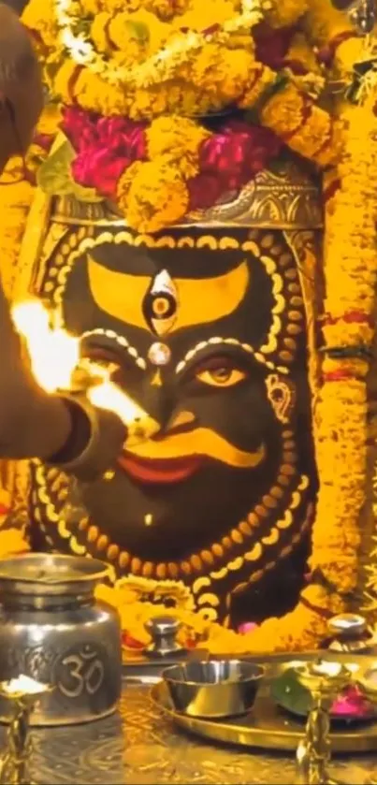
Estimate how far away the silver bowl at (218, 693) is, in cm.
227.0
